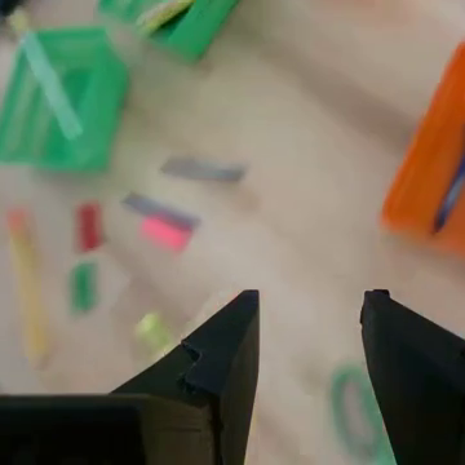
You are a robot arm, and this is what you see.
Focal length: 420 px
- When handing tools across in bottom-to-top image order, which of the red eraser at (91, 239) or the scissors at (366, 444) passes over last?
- the red eraser
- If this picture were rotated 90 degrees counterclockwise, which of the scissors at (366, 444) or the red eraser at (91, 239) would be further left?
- the red eraser
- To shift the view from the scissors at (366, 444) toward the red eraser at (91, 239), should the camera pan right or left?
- left
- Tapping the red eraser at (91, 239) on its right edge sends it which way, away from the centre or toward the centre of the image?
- away from the centre
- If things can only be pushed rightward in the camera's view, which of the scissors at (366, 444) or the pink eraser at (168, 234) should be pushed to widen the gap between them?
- the scissors
